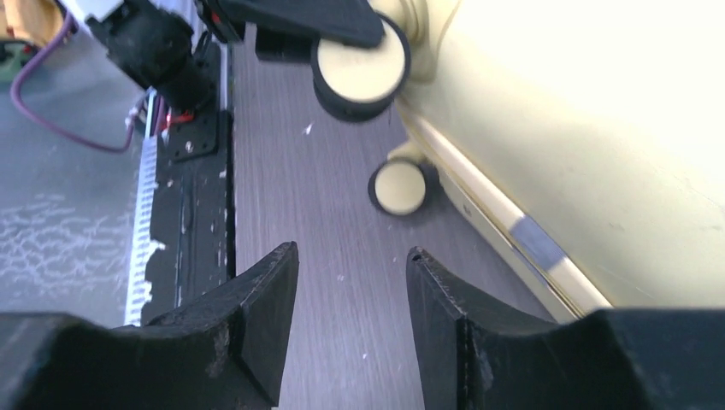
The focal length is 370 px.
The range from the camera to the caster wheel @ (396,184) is 0.348 m.
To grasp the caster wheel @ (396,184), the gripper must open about 0.056 m.
